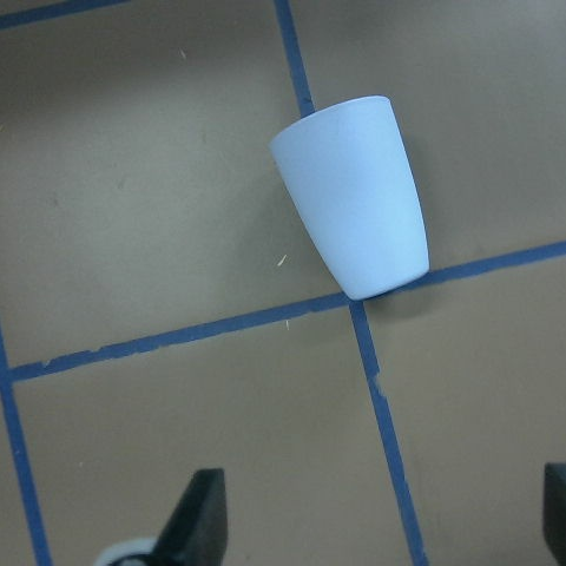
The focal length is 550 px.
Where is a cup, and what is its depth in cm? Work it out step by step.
Location: (342, 162)
Edge pixels: (324, 110), (394, 286)
Size in pixels = sqrt((394 - 324)^2 + (286 - 110)^2) = 189 px
Actual size: about 10.5 cm
Distance = focal length * actual size / size in pixels = 550 * 10.5 / 189 = 30.6 cm
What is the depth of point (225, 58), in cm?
37.5
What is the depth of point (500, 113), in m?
0.377
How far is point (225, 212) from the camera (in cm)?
36.9
